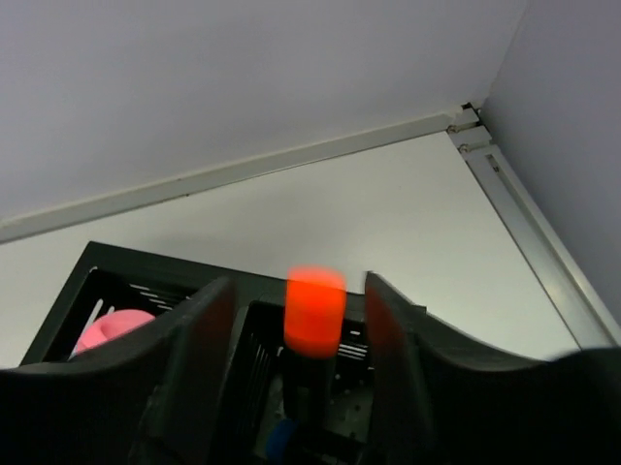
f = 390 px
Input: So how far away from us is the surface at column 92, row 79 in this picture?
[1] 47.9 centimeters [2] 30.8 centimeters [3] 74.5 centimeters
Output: [2] 30.8 centimeters
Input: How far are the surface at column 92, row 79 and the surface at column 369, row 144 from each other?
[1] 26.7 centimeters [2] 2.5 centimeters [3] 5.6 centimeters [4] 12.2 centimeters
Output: [1] 26.7 centimeters
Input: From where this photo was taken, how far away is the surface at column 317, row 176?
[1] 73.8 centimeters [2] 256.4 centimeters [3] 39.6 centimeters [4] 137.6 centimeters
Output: [3] 39.6 centimeters
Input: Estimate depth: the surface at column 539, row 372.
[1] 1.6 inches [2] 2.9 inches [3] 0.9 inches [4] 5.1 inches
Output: [1] 1.6 inches
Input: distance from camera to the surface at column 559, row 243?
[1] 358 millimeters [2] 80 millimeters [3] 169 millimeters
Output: [1] 358 millimeters
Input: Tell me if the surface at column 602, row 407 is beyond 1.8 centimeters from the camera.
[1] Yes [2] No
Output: [1] Yes
